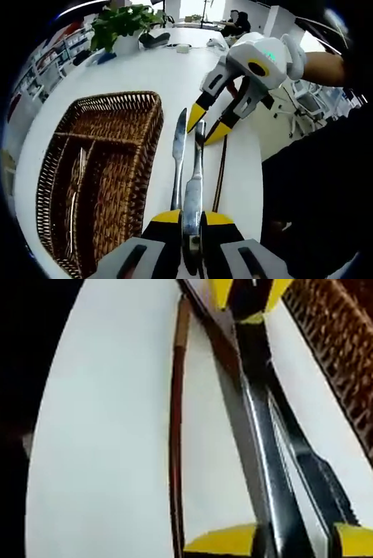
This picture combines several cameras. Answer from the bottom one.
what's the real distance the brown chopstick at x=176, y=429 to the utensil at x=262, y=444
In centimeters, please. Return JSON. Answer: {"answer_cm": 4.5}
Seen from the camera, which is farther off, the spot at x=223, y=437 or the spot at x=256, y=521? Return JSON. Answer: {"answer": "spot at x=223, y=437"}
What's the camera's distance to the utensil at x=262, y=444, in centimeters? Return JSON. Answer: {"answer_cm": 14.2}
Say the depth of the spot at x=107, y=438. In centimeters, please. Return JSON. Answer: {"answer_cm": 15.5}
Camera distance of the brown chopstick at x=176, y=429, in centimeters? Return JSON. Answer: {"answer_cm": 15.9}
